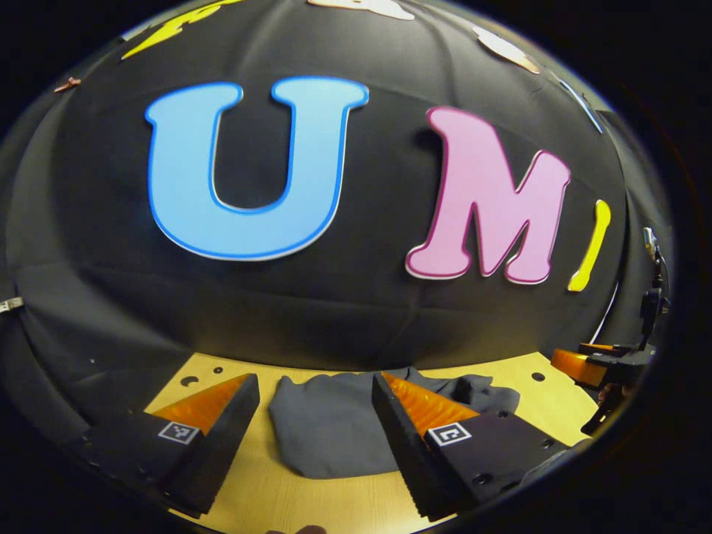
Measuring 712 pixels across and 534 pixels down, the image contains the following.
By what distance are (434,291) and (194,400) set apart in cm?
37.3

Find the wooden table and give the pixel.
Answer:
(303,497)

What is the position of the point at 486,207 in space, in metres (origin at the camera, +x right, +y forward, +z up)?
(0.205, 0.319, 0.103)

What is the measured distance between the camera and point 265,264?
331 mm

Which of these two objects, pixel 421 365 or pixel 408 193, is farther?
pixel 421 365

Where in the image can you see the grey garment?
(325, 434)

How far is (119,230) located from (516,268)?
2.442 ft

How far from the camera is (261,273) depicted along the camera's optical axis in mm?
338

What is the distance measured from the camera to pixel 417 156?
287mm

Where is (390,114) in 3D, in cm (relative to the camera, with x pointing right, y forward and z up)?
(5.7, 25.9, 23.3)

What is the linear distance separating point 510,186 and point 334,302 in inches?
14.46

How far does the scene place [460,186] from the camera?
0.303 metres

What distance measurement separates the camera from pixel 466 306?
0.416 meters

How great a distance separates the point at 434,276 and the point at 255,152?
334 millimetres

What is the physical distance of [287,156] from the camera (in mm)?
269

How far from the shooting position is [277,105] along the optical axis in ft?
0.778

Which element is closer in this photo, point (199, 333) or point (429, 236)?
point (429, 236)

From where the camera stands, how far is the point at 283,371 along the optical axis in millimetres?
501
